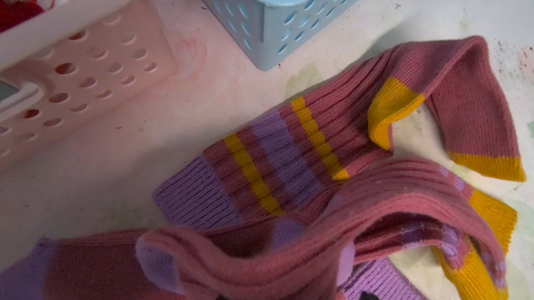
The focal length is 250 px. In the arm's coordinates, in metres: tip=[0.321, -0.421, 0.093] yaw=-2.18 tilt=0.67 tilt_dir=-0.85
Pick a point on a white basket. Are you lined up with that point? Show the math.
White basket: at (89, 52)
Going straight down, the gripper lands at: (278, 255)
Error right in the picture ~ -0.089 m
Error up in the picture ~ 0.092 m
Picture right, in the arm's axes = (cos(yaw), sin(yaw)) = (cos(-2.18), sin(-2.18)) = (-0.572, -0.820)
Picture up, in the arm's axes = (-sin(yaw), cos(yaw)) = (0.820, -0.572)
Move = error right * picture right + error up * picture up = -0.089 * (-0.572, -0.820) + 0.092 * (0.820, -0.572) = (0.126, 0.020) m
New position = tip + move = (0.321, -0.421) + (0.126, 0.020) = (0.447, -0.401) m
Distance to move = sqrt(0.126**2 + 0.020**2) = 0.128 m
Lined up (within 0.02 m)? 0.128 >= 0.02, so no
